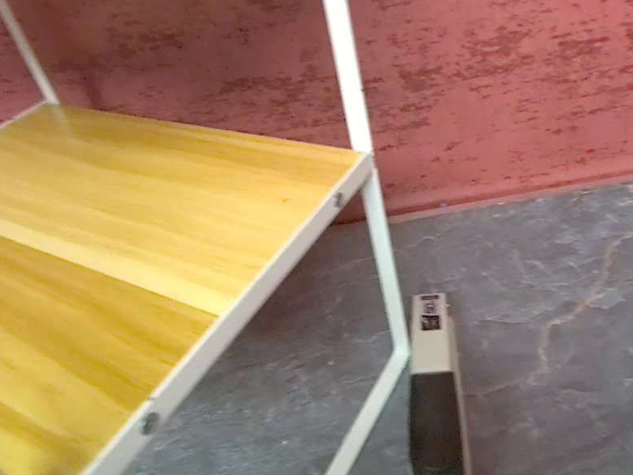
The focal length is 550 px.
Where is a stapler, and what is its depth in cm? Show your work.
Location: (437, 435)
Edge pixels: (407, 426), (466, 425)
Size in the image = sqrt((466 - 407)^2 + (426 - 425)^2) = 59 px
Physical size ≈ 3.0 cm
Depth = focal length * physical size / size in the image = 550 * 3.0 / 59 = 28.0 cm
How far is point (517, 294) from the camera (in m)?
0.422
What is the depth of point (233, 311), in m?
0.217
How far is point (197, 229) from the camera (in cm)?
26.2
